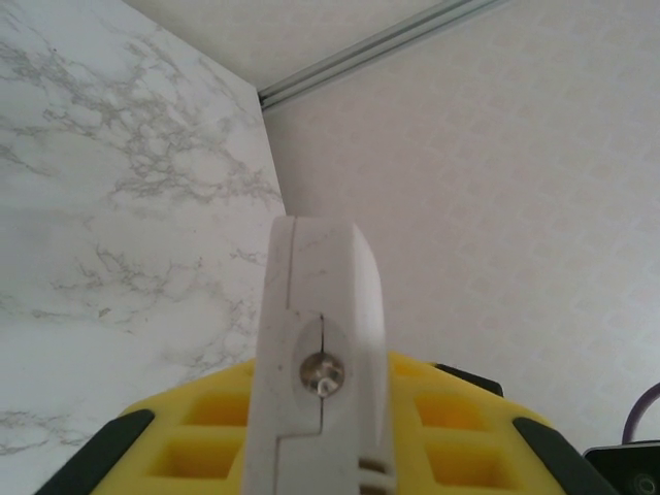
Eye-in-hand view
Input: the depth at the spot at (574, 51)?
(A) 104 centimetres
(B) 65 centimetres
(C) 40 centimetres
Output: (B) 65 centimetres
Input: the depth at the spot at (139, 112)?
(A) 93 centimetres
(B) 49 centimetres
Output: (B) 49 centimetres
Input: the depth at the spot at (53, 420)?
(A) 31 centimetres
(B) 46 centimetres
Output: (A) 31 centimetres
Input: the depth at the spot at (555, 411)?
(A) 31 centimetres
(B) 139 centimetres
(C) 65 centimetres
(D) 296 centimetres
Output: (C) 65 centimetres
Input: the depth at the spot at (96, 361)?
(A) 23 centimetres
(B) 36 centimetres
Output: (B) 36 centimetres
